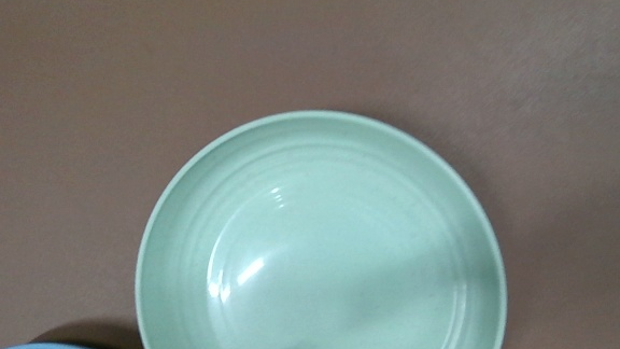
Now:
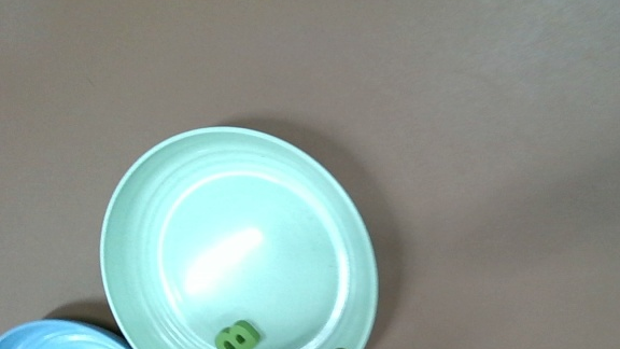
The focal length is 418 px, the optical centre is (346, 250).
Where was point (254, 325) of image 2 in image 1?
out of view
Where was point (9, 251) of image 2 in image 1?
[1, 252]
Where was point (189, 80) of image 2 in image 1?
[277, 58]
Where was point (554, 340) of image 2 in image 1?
out of view
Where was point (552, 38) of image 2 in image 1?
out of view
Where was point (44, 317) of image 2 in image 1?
[36, 340]
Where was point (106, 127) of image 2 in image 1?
[159, 106]
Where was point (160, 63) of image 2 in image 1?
[242, 35]
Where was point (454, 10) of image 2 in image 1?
[609, 6]
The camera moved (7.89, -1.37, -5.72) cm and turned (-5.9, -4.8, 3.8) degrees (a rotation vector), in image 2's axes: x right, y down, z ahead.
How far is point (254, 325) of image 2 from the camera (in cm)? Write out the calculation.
Match in image 1: out of view, so can't triangulate
Depth: about 30.8 cm
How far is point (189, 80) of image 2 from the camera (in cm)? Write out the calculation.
Match in image 1: (277, 58)
Lens distortion: small
Corrected for the turn = (277, 58) rotated by (5.9, 4.8, -3.8) degrees = (295, 10)
Disparity in x = 295 - 189 = 106 px
Pixels from centre = 295 - 346 = -51 px
Depth = (focal length * move right - pixels from centre * move ahead) / disparity = (418 * 7.89 - (-51) * (-5.72)) / 106 = (3298.02 - 291.72) / 106 = 3006.3 / 106 = 28.4 cm
